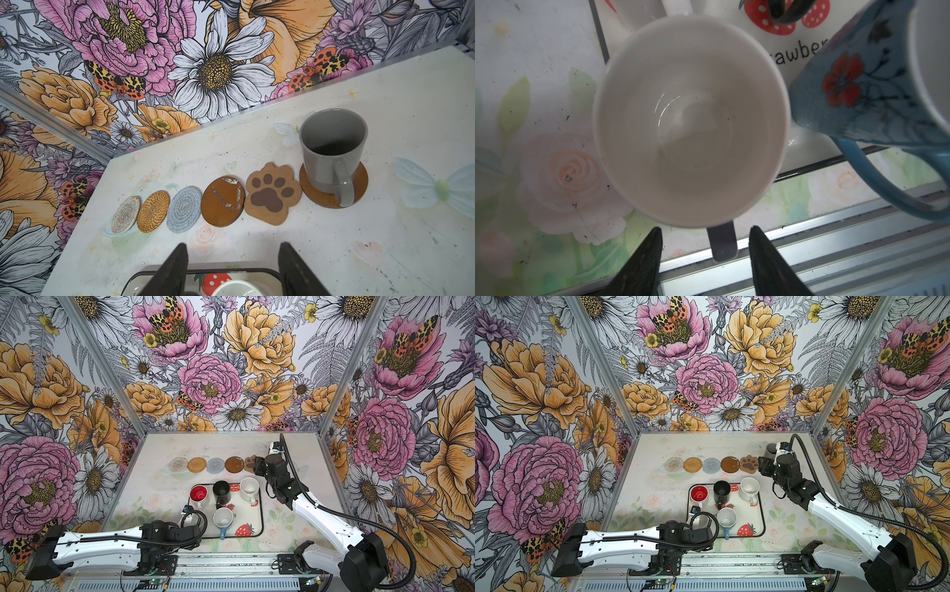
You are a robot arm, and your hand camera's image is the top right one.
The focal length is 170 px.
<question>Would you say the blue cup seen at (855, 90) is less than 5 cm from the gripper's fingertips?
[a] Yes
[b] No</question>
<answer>[b]</answer>
